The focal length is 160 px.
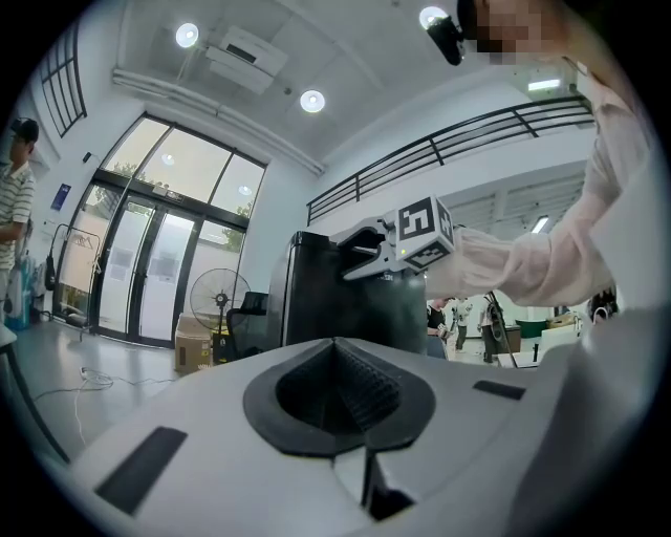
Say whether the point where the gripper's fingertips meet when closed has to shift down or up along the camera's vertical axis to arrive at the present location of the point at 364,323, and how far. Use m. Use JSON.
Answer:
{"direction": "down", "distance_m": 0.079}

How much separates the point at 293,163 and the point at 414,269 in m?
5.039

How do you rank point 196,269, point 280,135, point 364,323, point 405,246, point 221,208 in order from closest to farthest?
point 405,246 → point 364,323 → point 196,269 → point 221,208 → point 280,135

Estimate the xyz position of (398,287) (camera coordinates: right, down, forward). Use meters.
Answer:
(0.170, 0.067, 0.393)

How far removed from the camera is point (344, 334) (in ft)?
0.977

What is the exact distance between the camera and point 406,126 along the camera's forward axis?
2567mm

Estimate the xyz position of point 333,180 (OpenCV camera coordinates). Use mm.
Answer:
(3, -2116, 3847)

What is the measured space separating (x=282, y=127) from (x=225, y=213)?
10.057 ft

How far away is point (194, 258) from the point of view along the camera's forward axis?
8.069 feet

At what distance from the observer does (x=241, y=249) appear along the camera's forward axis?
311.9 centimetres

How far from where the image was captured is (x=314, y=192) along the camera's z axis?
14.543ft

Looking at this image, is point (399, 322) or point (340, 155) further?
point (340, 155)

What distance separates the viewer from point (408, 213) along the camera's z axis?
208 millimetres

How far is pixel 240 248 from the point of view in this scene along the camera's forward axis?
123.53 inches

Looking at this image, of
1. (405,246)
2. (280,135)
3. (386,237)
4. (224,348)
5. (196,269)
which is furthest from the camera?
(280,135)

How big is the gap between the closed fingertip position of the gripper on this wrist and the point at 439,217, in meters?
0.180

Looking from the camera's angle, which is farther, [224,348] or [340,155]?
[340,155]

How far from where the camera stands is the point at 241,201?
10.728 ft

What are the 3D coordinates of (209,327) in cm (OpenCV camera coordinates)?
(-176.2, 93.0, 180.4)

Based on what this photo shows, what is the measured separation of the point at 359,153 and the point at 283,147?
2.044 meters

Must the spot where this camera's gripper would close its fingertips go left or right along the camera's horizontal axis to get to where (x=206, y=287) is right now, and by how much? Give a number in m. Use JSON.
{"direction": "left", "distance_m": 1.787}

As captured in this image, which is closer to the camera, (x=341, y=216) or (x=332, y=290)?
(x=332, y=290)

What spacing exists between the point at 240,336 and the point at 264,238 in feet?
8.679

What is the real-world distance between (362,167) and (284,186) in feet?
6.746

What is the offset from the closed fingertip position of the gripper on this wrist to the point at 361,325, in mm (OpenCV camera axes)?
(50, 82, 209)

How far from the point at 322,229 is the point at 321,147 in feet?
10.013

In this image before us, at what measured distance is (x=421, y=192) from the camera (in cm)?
194.0
